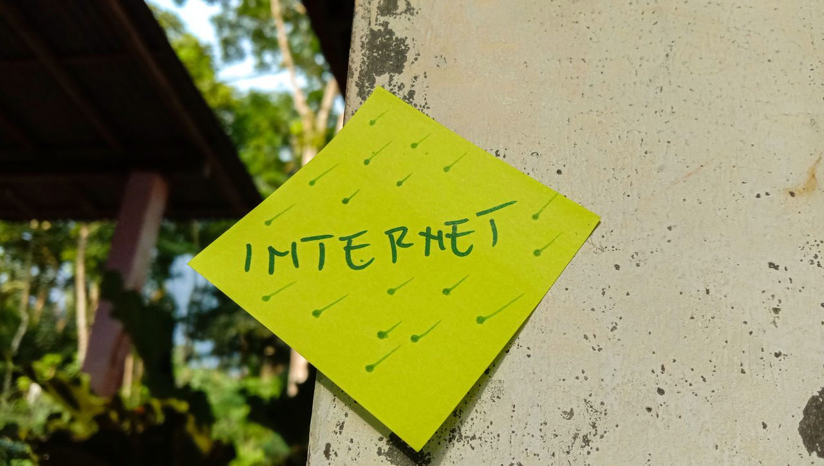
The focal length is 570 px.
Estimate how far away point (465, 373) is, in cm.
13.9
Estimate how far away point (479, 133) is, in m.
0.156
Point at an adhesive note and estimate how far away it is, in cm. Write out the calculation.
Position in the image: (400, 262)
Opposite edges: (203, 275), (595, 226)
Span in pixels = sqrt((595 - 203)**2 + (275 - 226)**2) = 395 px
Actual span ~ 10.2 cm
Distance from the camera = focal length * actual span / span in pixels = 570 * 10.2 / 395 = 14.7 cm
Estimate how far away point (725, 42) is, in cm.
15.9
